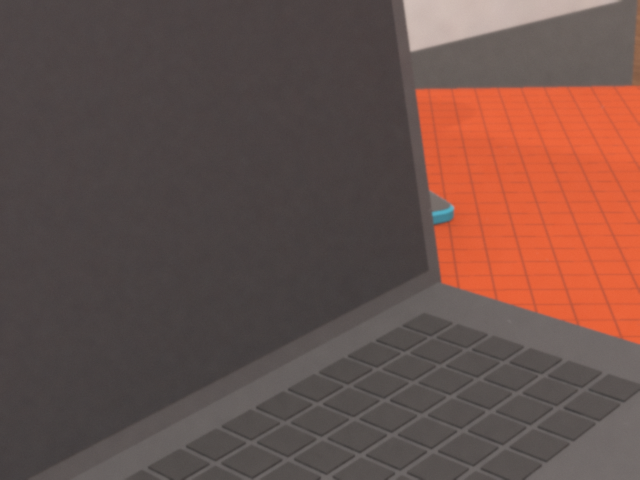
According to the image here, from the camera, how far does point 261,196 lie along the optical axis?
52.7cm

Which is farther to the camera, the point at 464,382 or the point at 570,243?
the point at 570,243

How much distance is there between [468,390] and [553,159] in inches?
13.37

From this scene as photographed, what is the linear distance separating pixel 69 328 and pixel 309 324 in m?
0.127

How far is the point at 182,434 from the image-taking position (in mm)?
494

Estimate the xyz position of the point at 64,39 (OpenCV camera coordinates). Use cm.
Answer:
(-9.0, -7.0, 45.0)

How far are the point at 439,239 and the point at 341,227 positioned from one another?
150 millimetres

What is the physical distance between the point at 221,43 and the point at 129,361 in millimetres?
130

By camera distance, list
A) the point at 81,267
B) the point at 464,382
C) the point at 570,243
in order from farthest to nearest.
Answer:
1. the point at 570,243
2. the point at 464,382
3. the point at 81,267

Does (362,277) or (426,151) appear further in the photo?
(426,151)

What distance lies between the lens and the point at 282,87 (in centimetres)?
53.2

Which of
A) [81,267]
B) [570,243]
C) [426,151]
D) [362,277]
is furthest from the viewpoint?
[426,151]

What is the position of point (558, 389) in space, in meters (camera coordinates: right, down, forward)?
(0.096, 0.060, 0.517)

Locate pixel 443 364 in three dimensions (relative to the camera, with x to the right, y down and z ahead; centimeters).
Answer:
(5.2, 5.3, 54.2)

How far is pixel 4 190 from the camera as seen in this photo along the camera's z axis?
1.432 ft

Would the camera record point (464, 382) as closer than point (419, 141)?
Yes

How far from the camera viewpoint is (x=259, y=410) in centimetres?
50.9

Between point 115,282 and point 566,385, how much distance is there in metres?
0.187

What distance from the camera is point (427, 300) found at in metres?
0.602

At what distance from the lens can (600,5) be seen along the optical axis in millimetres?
4849

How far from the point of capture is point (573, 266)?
664 millimetres

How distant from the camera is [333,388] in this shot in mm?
522

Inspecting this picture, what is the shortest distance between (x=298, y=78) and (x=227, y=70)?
4.1 centimetres
